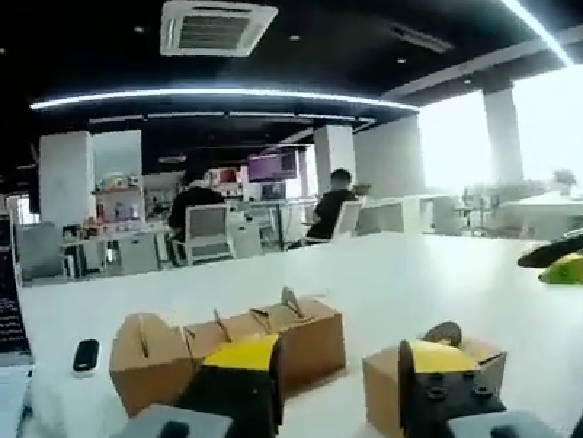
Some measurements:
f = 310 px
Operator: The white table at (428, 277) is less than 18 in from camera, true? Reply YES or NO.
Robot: NO
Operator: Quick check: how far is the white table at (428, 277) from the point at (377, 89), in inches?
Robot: 180.9 in
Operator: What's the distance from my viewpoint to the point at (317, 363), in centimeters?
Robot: 36.3 cm
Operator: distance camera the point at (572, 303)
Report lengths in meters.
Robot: 0.354 m
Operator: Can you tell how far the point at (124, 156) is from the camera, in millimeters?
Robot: 3627 mm
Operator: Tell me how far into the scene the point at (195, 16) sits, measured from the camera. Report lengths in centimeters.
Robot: 195.3 cm
